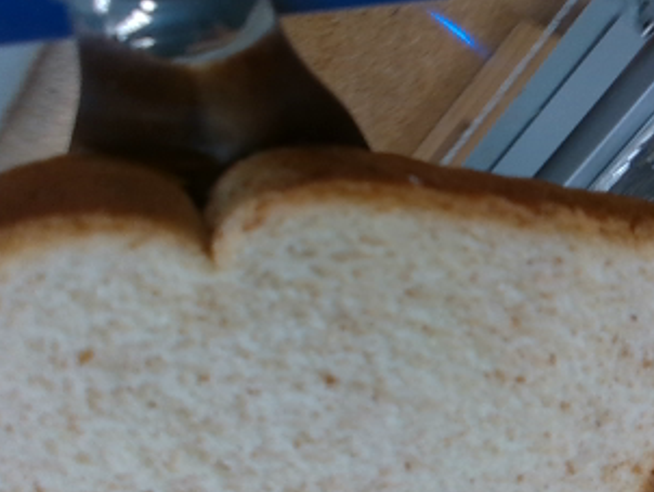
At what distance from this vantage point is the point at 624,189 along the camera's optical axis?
8.14 inches

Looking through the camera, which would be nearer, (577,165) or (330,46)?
(577,165)

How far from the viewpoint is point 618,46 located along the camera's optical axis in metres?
0.213

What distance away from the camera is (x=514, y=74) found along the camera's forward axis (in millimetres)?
243

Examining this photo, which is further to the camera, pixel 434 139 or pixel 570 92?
pixel 434 139

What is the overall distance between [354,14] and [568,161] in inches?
4.03

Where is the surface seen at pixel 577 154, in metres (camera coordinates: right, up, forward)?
(0.081, 0.029, 0.214)

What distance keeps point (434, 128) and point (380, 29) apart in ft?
0.166

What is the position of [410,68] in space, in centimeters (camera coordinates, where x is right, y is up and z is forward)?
(3.5, 7.4, 27.5)

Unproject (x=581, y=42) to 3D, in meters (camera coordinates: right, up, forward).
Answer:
(0.086, 0.069, 0.224)

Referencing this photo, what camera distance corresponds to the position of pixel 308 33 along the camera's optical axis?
0.854 feet

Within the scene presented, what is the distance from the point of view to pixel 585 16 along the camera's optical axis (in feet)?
0.741

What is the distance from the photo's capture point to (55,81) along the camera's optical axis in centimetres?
25.1

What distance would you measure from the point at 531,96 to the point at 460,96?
5.6cm

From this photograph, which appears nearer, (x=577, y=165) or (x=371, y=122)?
(x=577, y=165)

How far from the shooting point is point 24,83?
250mm

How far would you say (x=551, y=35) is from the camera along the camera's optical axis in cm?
23.5

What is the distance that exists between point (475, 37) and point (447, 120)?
3.5cm

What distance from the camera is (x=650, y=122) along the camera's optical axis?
20.2cm

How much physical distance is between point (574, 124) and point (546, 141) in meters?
0.010

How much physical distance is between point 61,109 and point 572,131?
18.6 cm
